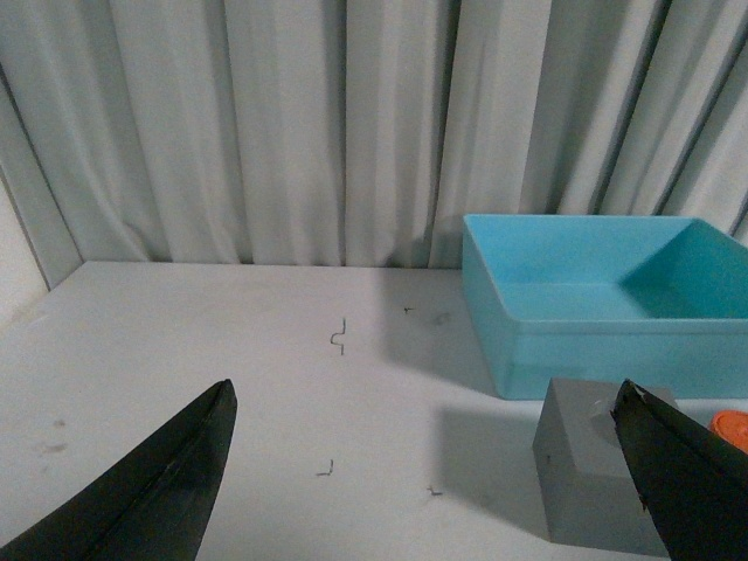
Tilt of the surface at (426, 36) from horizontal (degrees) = 89
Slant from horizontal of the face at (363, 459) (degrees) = 0
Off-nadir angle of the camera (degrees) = 59
